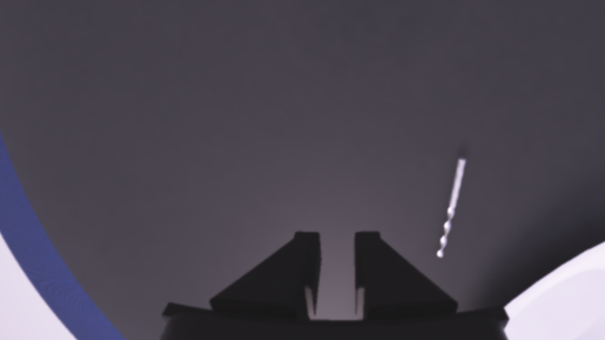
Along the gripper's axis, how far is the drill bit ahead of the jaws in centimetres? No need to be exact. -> 4 centimetres
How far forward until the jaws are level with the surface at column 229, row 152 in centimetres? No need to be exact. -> 5 centimetres
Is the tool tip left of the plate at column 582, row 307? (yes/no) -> yes
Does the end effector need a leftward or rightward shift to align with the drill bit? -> right
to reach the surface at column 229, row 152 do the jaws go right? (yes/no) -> no
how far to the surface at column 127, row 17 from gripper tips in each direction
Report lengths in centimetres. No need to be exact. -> left 12 centimetres, up 10 centimetres and forward 6 centimetres
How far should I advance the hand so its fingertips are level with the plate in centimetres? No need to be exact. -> 3 centimetres
